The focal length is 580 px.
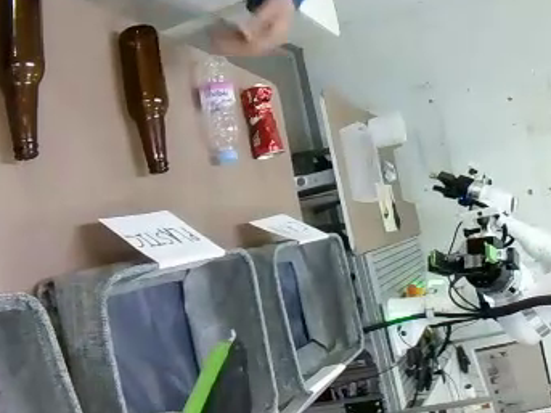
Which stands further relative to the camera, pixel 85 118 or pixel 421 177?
pixel 421 177

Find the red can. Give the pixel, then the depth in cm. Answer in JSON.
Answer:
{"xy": [261, 122], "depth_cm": 94.2}

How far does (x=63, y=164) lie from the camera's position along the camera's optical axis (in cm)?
57.0

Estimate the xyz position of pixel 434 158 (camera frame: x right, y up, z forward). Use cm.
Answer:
(73.5, 23.0, 262.2)

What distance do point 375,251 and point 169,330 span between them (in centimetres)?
81.5

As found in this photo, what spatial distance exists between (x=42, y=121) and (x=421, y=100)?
7.635ft

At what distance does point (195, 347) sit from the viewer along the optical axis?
0.687m

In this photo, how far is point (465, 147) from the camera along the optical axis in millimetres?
2555

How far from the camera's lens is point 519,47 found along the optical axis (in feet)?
8.000

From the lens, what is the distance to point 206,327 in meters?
0.699

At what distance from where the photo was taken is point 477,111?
8.289 feet

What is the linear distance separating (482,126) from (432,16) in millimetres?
591

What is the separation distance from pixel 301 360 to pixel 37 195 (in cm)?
46.1

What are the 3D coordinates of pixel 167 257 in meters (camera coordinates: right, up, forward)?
(-0.104, -0.048, 0.548)

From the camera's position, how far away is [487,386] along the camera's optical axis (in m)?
1.985

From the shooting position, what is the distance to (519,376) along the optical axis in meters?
1.949

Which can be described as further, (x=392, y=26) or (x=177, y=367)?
(x=392, y=26)

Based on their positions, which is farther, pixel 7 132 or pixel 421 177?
pixel 421 177

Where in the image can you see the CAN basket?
[312, 301]
